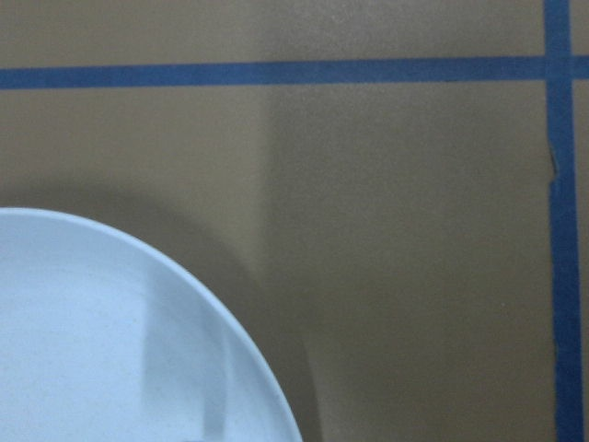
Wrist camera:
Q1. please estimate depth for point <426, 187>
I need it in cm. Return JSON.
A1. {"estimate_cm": 16.7}

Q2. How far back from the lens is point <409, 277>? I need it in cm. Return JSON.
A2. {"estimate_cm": 16.5}

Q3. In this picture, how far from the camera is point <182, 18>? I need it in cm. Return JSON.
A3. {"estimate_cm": 18.5}

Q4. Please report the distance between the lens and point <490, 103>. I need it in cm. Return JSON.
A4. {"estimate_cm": 16.8}

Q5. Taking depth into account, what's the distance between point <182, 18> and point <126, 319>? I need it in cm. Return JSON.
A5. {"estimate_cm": 12.9}

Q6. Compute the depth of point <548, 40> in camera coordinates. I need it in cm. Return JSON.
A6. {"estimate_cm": 16.8}

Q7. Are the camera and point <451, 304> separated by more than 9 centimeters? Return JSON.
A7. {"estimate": true}

